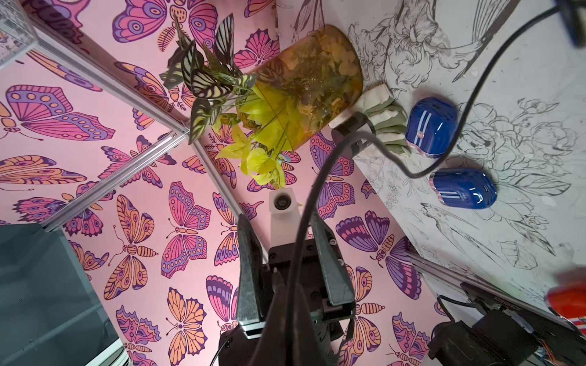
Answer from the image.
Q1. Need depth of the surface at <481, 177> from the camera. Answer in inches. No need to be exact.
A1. Depth: 10 in.

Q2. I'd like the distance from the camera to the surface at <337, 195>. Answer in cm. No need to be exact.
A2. I'd say 70 cm.

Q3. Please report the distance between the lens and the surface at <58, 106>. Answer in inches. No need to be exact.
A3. 17 in from the camera.

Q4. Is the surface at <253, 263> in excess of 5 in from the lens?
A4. yes

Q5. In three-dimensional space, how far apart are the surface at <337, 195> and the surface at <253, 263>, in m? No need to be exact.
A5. Roughly 0.57 m.

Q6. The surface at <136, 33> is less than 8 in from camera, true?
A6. no

